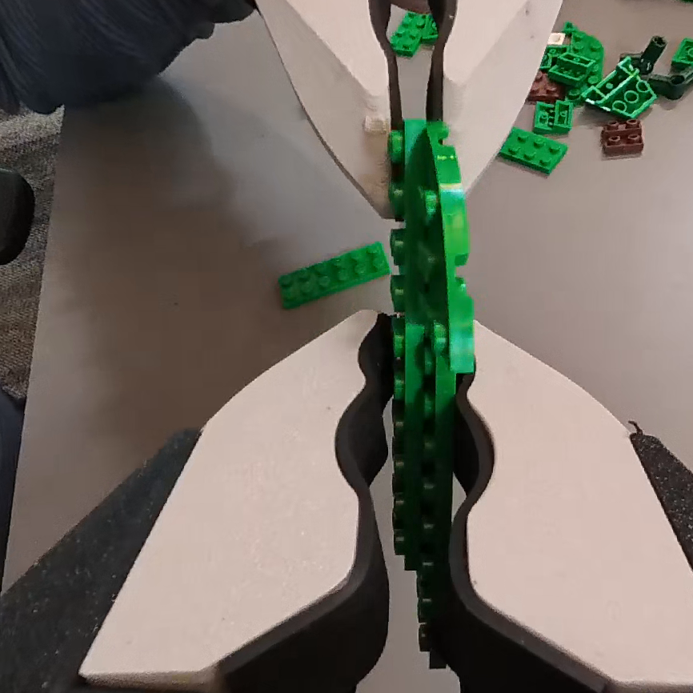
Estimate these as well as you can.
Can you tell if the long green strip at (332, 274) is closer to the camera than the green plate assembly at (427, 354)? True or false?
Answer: false
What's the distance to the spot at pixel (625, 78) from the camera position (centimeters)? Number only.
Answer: 28.6
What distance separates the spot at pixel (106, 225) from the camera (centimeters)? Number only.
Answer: 33.8
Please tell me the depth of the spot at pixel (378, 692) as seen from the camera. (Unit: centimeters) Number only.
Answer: 19.7
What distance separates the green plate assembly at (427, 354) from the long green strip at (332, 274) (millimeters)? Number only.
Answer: 180
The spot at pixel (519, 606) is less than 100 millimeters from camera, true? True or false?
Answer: true
